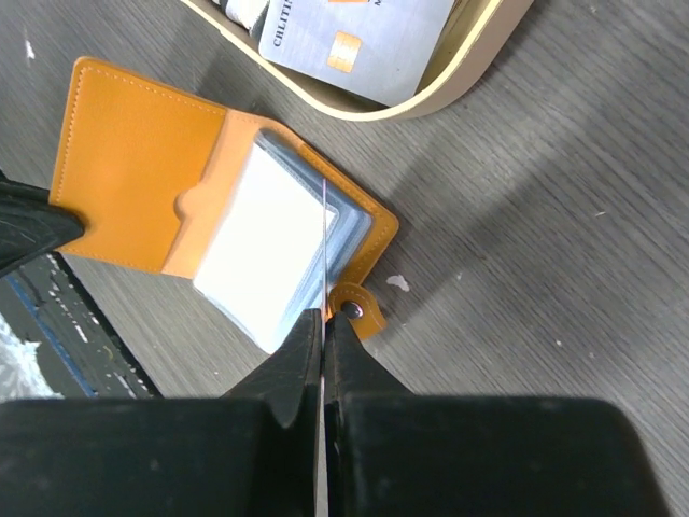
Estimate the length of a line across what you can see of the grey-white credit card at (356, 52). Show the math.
True size ≈ 5.6 cm
Edge pixels: (259, 52), (433, 52)
Size in the image = 433 − 259 = 174 px
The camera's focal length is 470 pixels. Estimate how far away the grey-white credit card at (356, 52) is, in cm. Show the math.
Depth = focal length × true size ÷ size in the image = 470 × 5.6 ÷ 174 = 15.1 cm
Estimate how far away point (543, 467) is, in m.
0.03
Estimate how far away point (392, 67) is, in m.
0.15
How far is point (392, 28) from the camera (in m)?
0.15
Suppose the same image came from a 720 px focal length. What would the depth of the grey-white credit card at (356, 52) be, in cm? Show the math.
Depth = focal length × true size ÷ size in the image = 720 × 5.6 ÷ 174 = 23.2 cm
